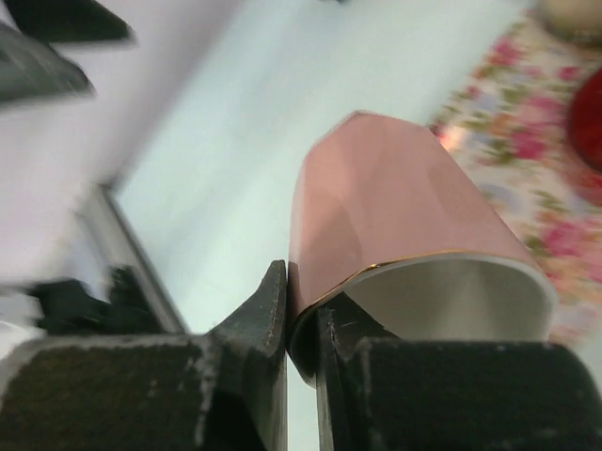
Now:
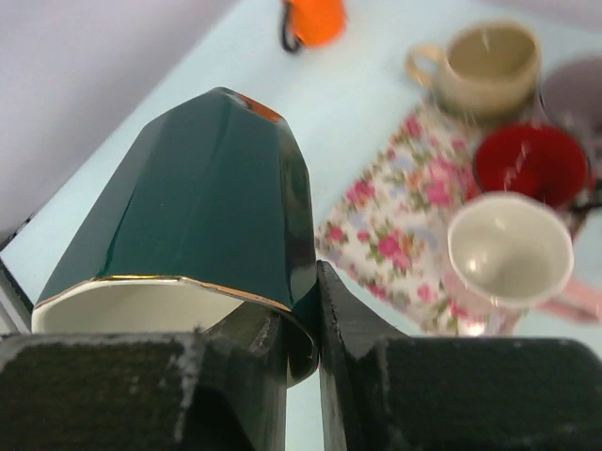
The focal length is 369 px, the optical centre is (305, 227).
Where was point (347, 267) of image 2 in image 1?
hidden
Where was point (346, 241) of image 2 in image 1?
hidden
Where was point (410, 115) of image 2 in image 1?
[503, 37]
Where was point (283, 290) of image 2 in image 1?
on the gripper
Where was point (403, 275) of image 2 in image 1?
hidden
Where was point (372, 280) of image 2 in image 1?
hidden
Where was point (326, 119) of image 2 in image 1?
[400, 51]
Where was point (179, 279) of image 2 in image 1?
moved
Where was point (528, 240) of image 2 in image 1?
out of view
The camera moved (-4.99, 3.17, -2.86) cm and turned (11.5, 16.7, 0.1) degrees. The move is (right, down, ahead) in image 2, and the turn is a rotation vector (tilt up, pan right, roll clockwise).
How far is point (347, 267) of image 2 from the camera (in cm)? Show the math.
In image 1: hidden, so can't triangulate
Estimated depth ≈ 40.2 cm
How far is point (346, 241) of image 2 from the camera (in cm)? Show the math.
In image 1: hidden, so can't triangulate
Estimated depth ≈ 41.4 cm
